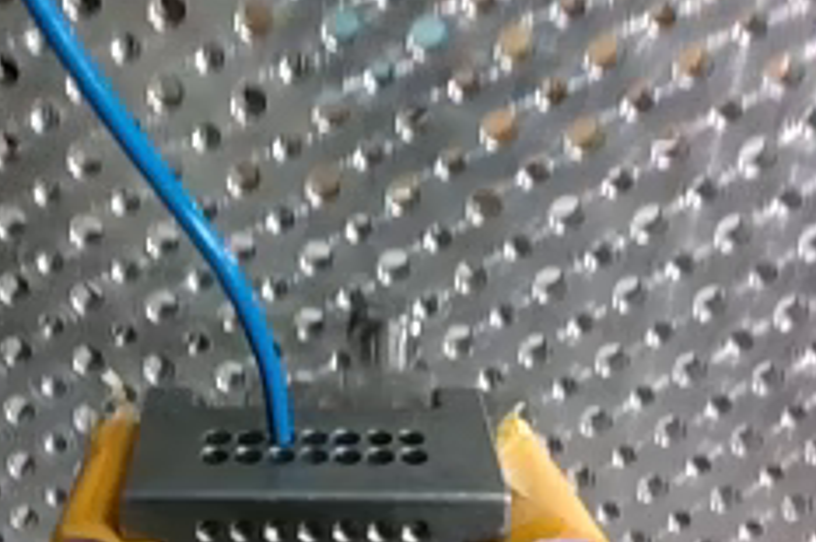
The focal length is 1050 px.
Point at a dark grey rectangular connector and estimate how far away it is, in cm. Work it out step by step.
Pixel: (383, 491)
Edge pixels: (131, 473), (499, 473)
Span in pixels = 499 − 131 = 368 px
Actual span ≈ 4.3 cm
Depth = focal length × actual span ÷ span in pixels = 1050 × 4.3 ÷ 368 = 12.3 cm
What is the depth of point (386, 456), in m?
0.13
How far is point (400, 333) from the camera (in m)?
0.28
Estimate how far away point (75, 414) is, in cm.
30.3
